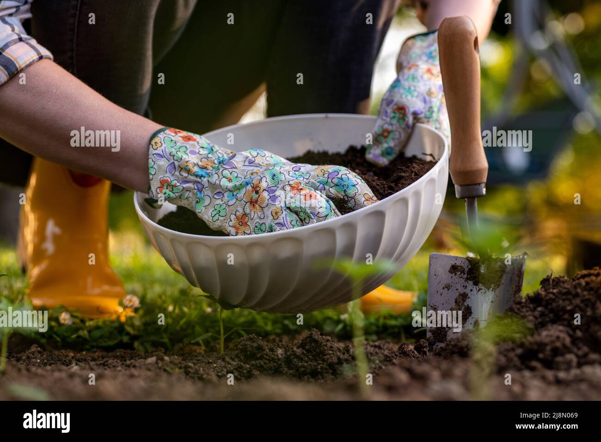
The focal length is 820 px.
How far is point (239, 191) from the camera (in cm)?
67.5
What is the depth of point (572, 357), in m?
0.560
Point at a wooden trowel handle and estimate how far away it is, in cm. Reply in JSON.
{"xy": [462, 98], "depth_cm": 68.6}
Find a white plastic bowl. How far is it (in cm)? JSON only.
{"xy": [299, 248], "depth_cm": 62.9}
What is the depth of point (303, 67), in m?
0.982
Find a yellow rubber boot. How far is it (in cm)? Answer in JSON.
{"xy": [68, 241], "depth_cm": 95.7}
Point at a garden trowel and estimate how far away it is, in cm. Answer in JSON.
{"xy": [470, 172], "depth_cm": 69.5}
